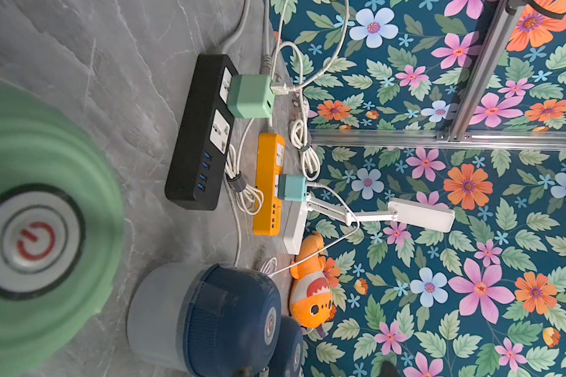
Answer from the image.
the teal adapter at (250, 100) grip opening (centimeters) ... 5
the black power strip at (206, 124) vs the orange power strip at (272, 145) closest ... black power strip
